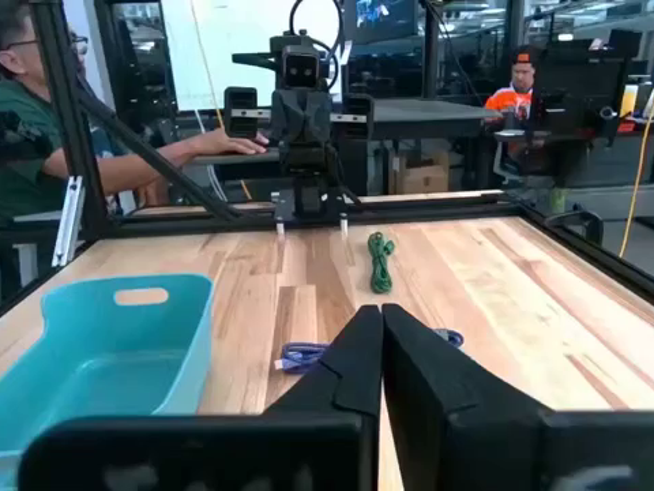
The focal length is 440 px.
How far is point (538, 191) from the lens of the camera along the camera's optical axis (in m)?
3.236

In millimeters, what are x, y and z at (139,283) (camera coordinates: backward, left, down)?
(-393, 165, 33)

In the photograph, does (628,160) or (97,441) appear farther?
(628,160)

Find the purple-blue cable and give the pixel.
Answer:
[300, 358]

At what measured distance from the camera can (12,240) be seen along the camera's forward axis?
2.410 feet

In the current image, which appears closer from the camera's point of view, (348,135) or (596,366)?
(596,366)

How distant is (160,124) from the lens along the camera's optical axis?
349.6cm

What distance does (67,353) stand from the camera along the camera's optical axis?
380 millimetres

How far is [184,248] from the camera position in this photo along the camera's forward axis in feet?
2.242

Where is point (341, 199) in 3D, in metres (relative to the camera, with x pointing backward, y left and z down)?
(-0.775, -0.026, -0.080)

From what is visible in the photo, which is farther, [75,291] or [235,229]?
[235,229]

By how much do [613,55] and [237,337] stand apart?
2395mm

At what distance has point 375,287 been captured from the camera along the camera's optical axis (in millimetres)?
523

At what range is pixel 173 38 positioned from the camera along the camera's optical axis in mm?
2769

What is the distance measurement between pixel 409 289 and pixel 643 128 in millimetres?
2384

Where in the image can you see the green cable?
[378,259]

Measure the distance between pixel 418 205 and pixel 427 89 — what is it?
0.921m

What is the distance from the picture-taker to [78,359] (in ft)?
1.281

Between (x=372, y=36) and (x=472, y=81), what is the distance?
2.506 meters
